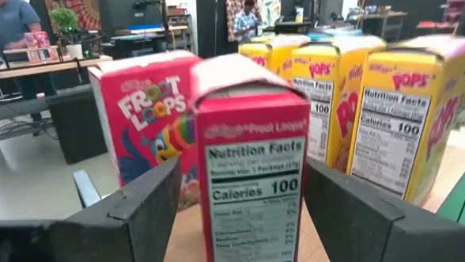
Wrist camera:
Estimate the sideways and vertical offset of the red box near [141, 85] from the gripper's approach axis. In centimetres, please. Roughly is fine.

left 6 and up 2

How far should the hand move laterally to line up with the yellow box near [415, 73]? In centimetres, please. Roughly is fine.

right 10

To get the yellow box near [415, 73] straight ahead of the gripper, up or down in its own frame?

up

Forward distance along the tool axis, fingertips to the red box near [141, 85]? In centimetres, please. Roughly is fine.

6

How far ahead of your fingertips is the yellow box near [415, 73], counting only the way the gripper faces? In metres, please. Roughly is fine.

0.05

